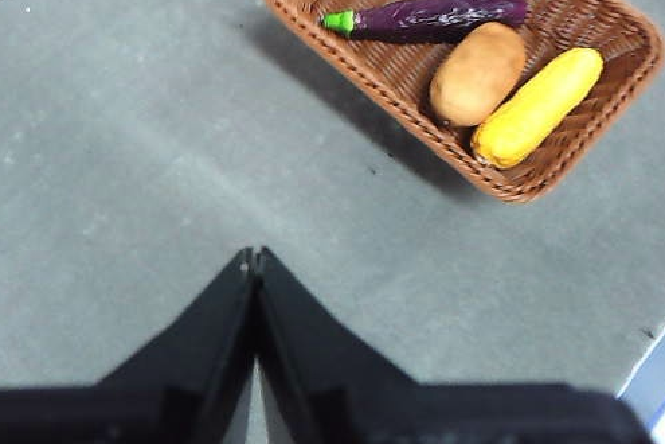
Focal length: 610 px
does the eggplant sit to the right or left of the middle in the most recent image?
right
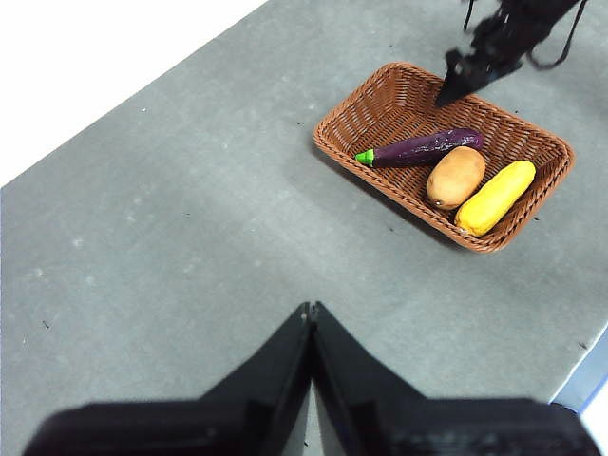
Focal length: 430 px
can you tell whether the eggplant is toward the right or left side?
right
